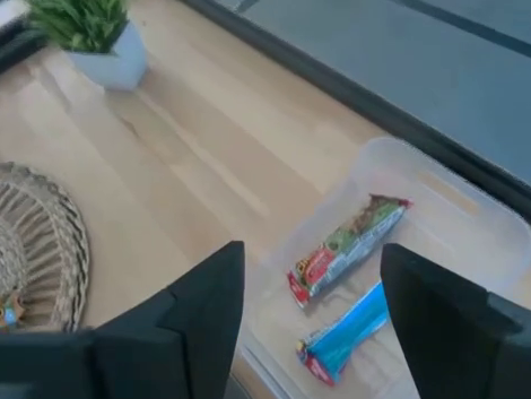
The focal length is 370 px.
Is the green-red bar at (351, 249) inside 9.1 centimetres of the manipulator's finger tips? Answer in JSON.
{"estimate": false}
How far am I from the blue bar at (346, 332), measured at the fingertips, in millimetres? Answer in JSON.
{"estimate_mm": 210}
